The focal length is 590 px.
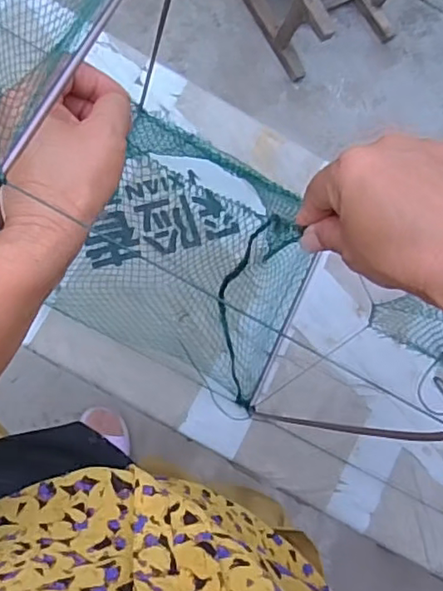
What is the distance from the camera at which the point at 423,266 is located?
26.2 cm

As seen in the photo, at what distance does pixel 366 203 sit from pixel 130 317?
284mm

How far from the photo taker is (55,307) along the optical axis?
0.499 meters

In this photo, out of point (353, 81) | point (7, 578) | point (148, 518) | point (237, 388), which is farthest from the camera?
point (353, 81)

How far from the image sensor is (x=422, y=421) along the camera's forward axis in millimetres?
534

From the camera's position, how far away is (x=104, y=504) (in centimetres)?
31.5

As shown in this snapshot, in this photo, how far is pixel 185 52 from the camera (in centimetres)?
129.5

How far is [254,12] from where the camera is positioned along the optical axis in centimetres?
134.2

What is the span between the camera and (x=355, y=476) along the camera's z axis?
1.767 feet

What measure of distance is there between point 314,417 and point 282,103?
0.990 m

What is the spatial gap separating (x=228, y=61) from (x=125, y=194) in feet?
2.948

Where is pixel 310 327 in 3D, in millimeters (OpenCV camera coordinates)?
(82, 29, 552)

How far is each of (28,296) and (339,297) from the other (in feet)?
1.173

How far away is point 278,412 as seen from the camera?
52.9 centimetres

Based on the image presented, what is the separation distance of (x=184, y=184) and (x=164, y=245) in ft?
0.207

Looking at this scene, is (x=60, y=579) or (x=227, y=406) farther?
(x=227, y=406)

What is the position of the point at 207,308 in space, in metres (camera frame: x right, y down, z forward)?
(-0.013, 0.012, 0.526)

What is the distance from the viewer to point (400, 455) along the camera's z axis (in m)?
0.552

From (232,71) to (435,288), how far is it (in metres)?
1.171

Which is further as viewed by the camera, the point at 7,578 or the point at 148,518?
the point at 148,518

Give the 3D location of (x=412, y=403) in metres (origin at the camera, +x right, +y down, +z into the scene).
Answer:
(0.170, 0.096, 0.540)

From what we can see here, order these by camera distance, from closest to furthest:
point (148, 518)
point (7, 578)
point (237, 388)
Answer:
point (7, 578)
point (148, 518)
point (237, 388)

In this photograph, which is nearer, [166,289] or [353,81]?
[166,289]
